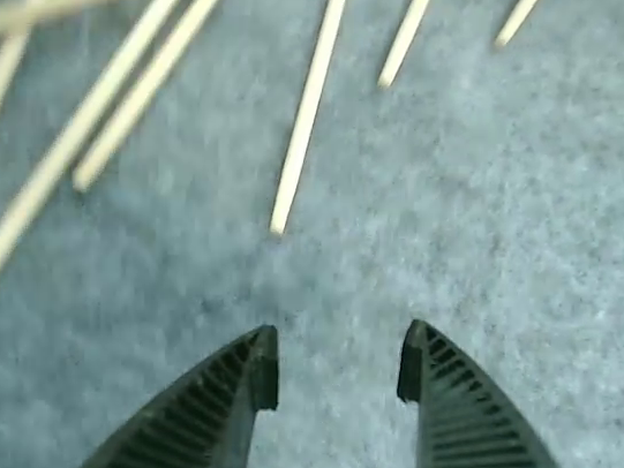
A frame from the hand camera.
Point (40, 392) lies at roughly 15 cm from the camera.
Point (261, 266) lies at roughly 17 cm from the camera.
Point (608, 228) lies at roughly 20 cm from the camera.
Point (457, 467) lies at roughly 8 cm from the camera.
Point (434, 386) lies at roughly 10 cm from the camera.
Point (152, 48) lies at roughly 19 cm from the camera.
